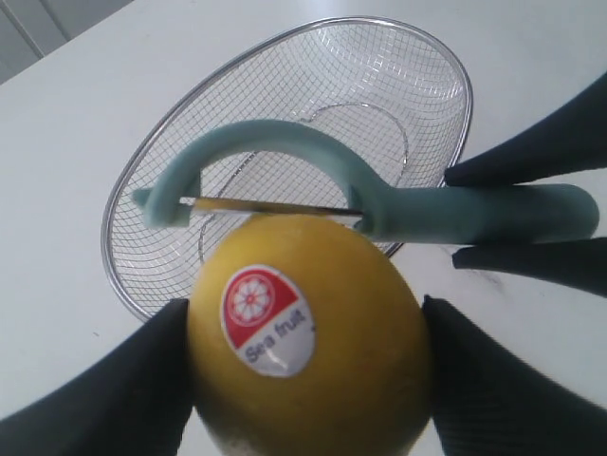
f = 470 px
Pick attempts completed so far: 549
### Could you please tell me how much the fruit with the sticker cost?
I'm sorry, but I can't tell the fruit's price from the photo.

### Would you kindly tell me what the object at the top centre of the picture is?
It is a round metal wire mesh basket.

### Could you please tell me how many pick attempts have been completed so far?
549 pick attempts.

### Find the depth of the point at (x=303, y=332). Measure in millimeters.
93

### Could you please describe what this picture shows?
A black gripper holds a teal peeler above a yellow-orange fruit with a red-and-white sticker, with a wire mesh basket behind them on a white surface.

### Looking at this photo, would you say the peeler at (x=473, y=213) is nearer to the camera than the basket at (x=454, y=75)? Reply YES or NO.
YES

